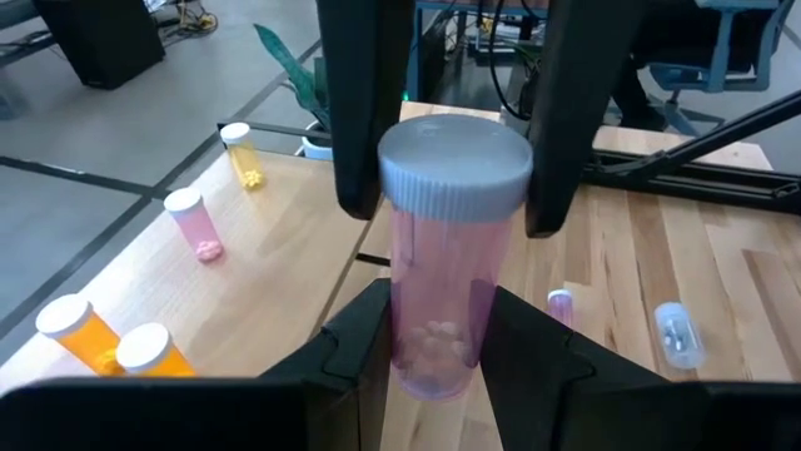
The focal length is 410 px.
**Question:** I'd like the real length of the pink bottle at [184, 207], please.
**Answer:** 6.5 cm

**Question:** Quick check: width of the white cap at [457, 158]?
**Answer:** 2.7 cm

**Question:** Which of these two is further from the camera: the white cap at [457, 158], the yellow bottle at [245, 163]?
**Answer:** the yellow bottle

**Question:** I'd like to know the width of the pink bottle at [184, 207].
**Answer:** 2.3 cm

